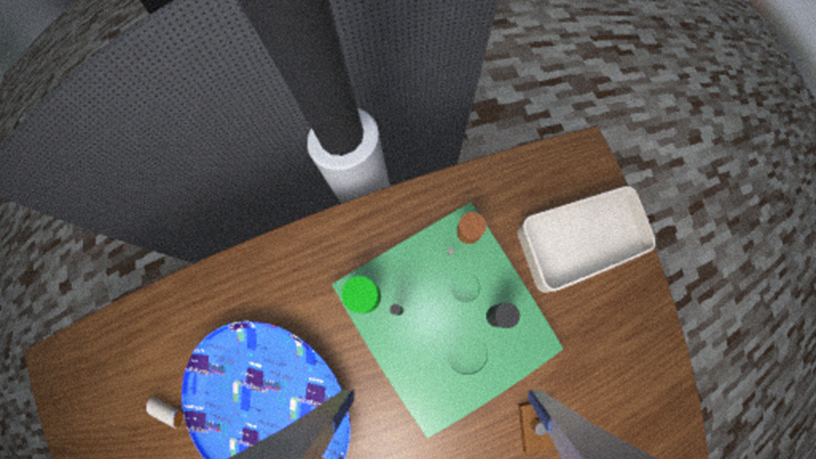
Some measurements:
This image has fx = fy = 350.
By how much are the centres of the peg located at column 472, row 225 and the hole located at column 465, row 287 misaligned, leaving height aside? 6.3 cm.
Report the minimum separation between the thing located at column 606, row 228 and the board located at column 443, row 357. 1.5 cm.
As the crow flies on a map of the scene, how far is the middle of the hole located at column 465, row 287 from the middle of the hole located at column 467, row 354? 7.4 cm.
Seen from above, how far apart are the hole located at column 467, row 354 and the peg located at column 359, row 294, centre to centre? 12.8 cm.
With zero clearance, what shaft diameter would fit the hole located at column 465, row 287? 3.3 cm.
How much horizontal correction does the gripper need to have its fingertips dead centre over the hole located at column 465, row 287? 7.7 cm.
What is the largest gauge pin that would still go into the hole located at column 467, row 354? 4.5 cm.
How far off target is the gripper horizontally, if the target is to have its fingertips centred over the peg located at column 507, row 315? 8.3 cm.
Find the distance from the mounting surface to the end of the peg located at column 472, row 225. 2.7 cm.
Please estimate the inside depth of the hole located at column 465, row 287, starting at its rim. 0.7 cm.
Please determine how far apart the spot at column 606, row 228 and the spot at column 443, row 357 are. 25.9 cm.
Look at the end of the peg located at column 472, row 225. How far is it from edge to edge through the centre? 2.9 cm.
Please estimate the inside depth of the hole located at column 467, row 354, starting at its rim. 0.5 cm.
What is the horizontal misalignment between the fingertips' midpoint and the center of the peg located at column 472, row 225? 13.6 cm.
